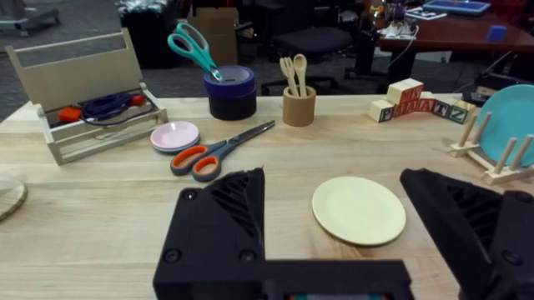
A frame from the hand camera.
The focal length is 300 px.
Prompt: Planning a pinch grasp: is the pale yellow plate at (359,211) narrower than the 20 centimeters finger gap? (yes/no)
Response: Yes

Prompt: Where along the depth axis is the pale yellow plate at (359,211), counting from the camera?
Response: ~0.386 meters

